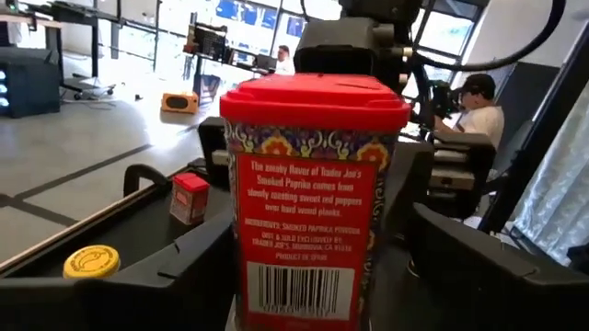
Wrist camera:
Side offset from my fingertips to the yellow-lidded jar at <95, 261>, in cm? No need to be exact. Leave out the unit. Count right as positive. -24
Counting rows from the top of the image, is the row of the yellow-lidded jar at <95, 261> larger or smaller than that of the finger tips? larger
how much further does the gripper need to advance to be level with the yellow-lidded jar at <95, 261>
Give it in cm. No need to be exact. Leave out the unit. 18
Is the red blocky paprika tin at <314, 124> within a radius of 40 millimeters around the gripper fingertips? no
